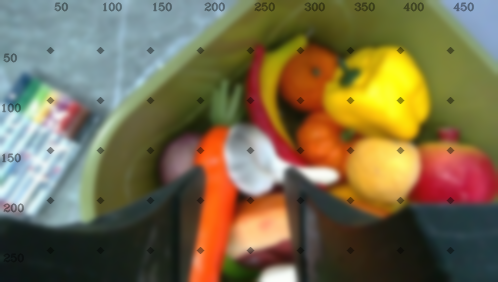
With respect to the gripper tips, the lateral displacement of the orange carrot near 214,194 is 0.023 m left.
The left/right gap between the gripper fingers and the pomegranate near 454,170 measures 0.171 m right.
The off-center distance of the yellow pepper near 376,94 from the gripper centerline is 0.103 m right.
